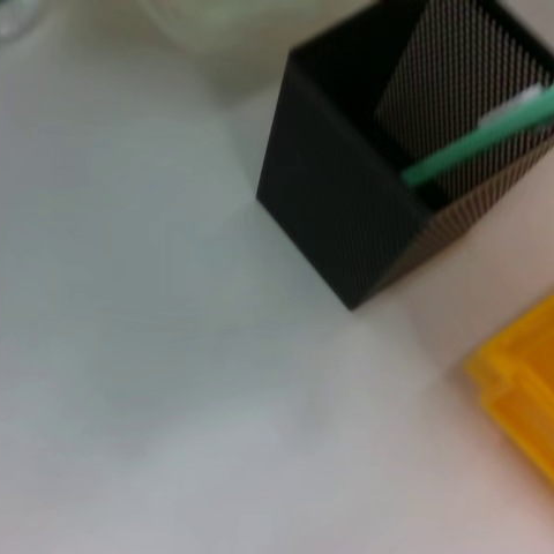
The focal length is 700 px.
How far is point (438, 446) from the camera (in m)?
0.291
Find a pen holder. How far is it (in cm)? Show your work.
Location: (399, 81)
Opposite edges: (279, 223), (520, 25)
Size in the image = √((520 - 279)² + (223 - 25)²) = 312 px
True size ≈ 12.0 cm
Distance = focal length · true size / size in the image = 700 · 12.0 / 312 = 26.9 cm
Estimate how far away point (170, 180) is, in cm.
33.0
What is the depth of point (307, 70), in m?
0.232
